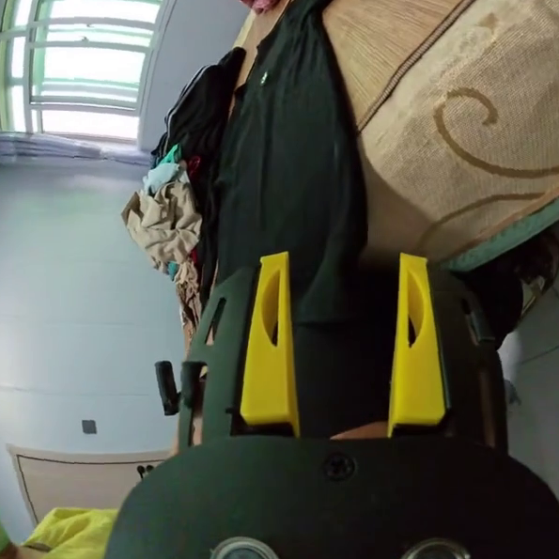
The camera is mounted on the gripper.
Operator: Can you tell how far the point at (377, 193) is from the camera (inches)? Just the number.
Robot: 9.8
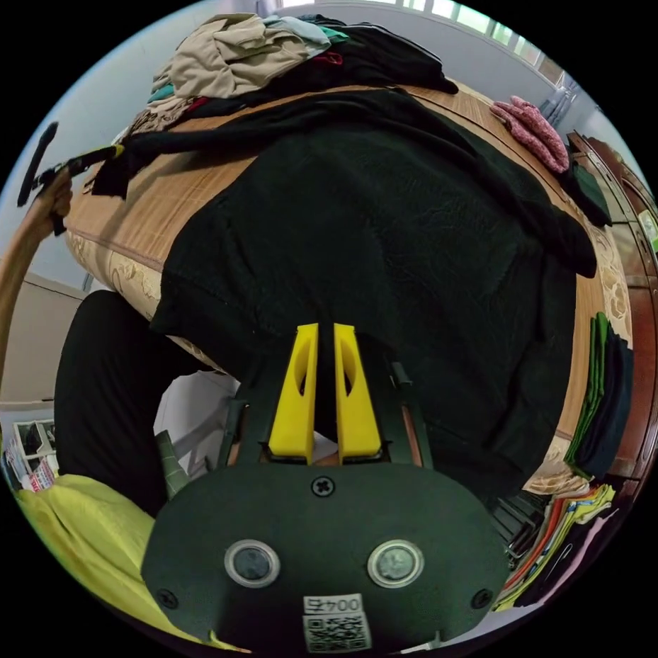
Operator: Can you tell how far the point at (318, 159) is from the camera (inches)? Just the number.
Robot: 9.2
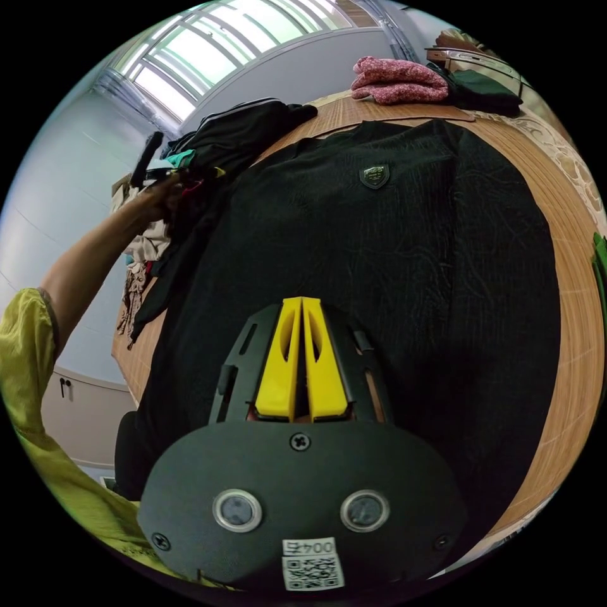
Operator: Can you tell how far the point at (178, 243) is from the camera (inches)? Just the number.
Robot: 21.0
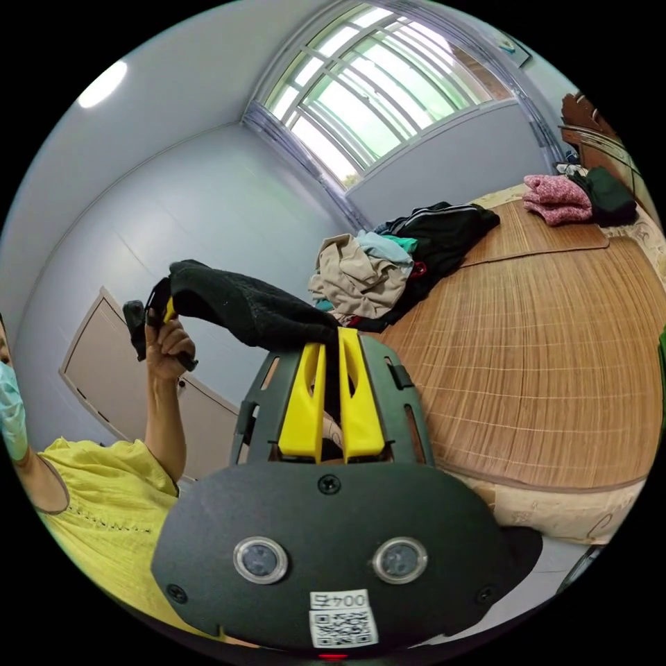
Operator: Can you tell how far the point at (208, 245) is from the camera (inches)? Just the number.
Robot: 71.4
